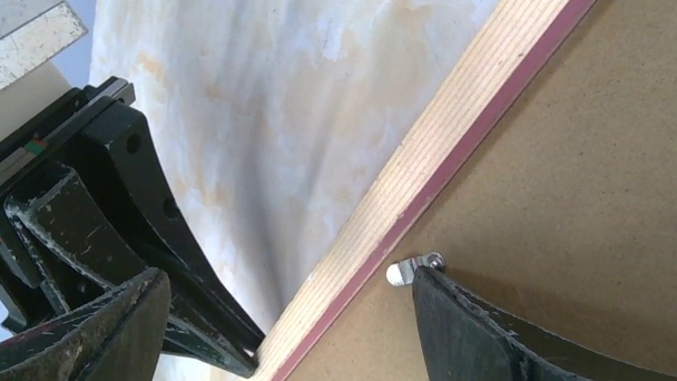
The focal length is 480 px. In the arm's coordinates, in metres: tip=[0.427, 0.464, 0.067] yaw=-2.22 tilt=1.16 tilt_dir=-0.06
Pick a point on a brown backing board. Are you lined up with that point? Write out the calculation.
Brown backing board: pixel (600, 222)
Spot straight below the gripper: (352, 269)
Gap right in the image ≈ 0.073 m
Gap up in the image ≈ 0.018 m
Image right, in the arm's axes = (cos(yaw), sin(yaw)) = (cos(-2.22), sin(-2.22)) = (-0.605, -0.797)
Image up, in the arm's axes = (-sin(yaw), cos(yaw)) = (0.797, -0.605)
Move = gap right * image right + gap up * image up = 0.073 * (-0.605, -0.797) + 0.018 * (0.797, -0.605) = (-0.030, -0.069) m
New position = tip + move = (0.427, 0.464) + (-0.030, -0.069) = (0.397, 0.395) m
Length of the move = sqrt((-0.030)^2 + (-0.069)^2) = 0.075 m
Lined up (within 0.02 m)? 0.075 >= 0.02, so no
